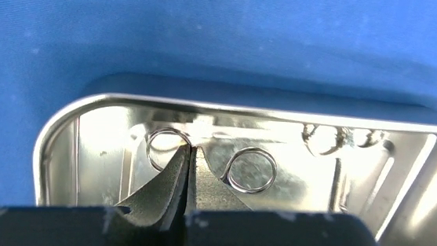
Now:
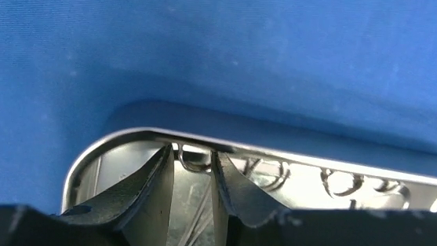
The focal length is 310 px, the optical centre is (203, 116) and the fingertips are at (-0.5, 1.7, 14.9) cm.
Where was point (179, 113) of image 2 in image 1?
[148, 83]
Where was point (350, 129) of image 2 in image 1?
[326, 85]
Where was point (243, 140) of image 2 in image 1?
[213, 101]
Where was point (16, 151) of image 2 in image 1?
out of view
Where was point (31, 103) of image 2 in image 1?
out of view
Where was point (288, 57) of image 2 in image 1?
[252, 16]
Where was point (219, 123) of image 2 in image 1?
[189, 89]
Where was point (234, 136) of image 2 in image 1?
[203, 98]
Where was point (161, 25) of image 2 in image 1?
out of view
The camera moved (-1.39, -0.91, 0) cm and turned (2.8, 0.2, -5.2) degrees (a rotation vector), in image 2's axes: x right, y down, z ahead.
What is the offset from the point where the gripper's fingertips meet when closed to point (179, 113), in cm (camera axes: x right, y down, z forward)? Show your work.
In image 1: (148, 83)
Lens distortion: small
Without the rotation = (148, 83) rotated by (-2.8, -0.2, 5.2) degrees = (150, 93)
Parallax in x = 150 - 179 = -29 px
Pixels from centre = 150 - 203 = -53 px
Depth = (focal length * move right - pixels from centre * move ahead) / parallax = (310 * (-1.39) - (-53) * 0) / (-29) = (-430.9 - 0) / (-29) = -430.9 / (-29) = 14.9 cm
Right of the camera = (x - centre x) * depth / focal length = (179 - 203) * 14.9 / 310 = -1.2 cm
Down from the camera = (y - centre y) * depth / focal length = (113 - 116) * 14.9 / 310 = -0.1 cm
Offset = (right, down, depth) - fingertips = (-1.2, -0.1, 14.9) - (-0.5, 1.7, 14.9) = (-0.7, -1.8, 0.0) cm
Would closing now pinch that exact spot? maybe
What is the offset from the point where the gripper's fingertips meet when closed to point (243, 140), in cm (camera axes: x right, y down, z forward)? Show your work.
In image 1: (213, 101)
Lens distortion: small
Without the rotation = (213, 101) rotated by (-2.8, -0.2, 5.2) degrees = (213, 117)
Parallax in x = 213 - 243 = -30 px
Pixels from centre = 213 - 203 = 10 px
Depth = (focal length * move right - pixels from centre * move ahead) / parallax = (310 * (-1.39) - 10 * 0) / (-30) = (-430.9 - 0) / (-30) = -430.9 / (-30) = 14.4 cm
Right of the camera = (x - centre x) * depth / focal length = (243 - 203) * 14.4 / 310 = 1.9 cm
Down from the camera = (y - centre y) * depth / focal length = (140 - 116) * 14.4 / 310 = 1.1 cm
Offset = (right, down, depth) - fingertips = (1.9, 1.1, 14.4) - (-0.5, 1.7, 14.9) = (2.4, -0.6, -0.5) cm
Would closing now pinch that exact spot? maybe
